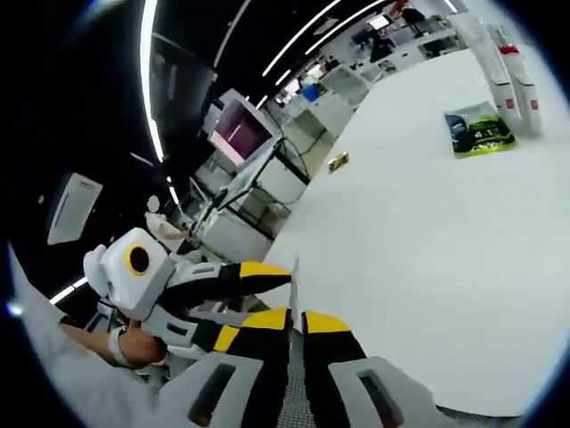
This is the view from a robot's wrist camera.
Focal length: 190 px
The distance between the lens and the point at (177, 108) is 551 millimetres.
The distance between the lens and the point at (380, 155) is 343 millimetres.
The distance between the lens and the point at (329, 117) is 2469 millimetres.
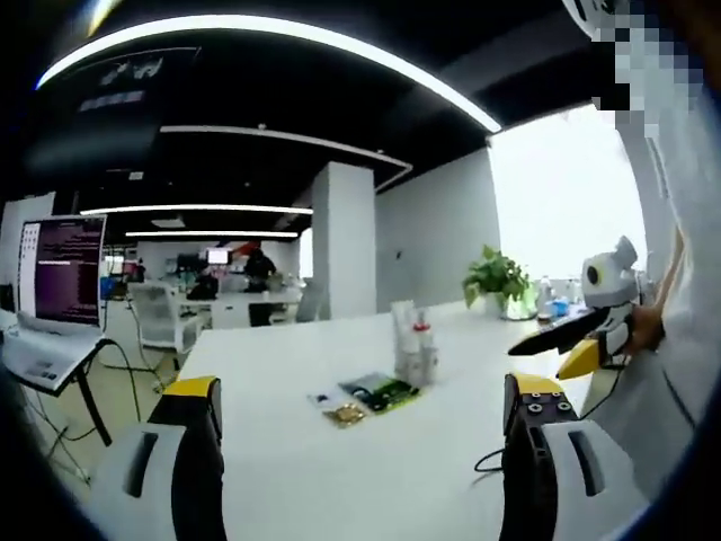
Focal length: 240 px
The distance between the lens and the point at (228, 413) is 322 millimetres.
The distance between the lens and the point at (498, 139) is 2305 millimetres.
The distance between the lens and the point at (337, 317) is 3009 millimetres.
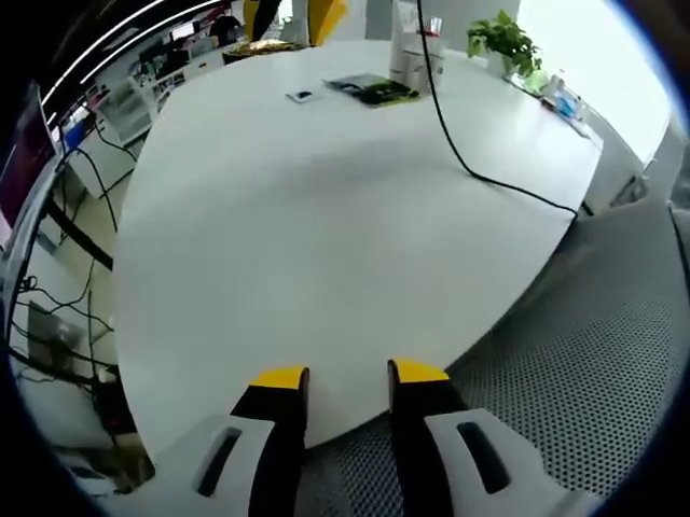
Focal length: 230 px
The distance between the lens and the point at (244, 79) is 407 millimetres.
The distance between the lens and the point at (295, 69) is 410 millimetres.
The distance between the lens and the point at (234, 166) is 214 millimetres.
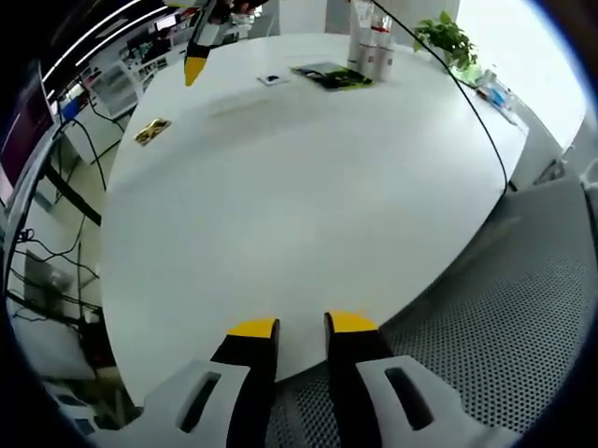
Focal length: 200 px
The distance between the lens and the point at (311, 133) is 215 millimetres.
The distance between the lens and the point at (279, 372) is 105 millimetres.
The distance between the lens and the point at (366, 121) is 232 millimetres.
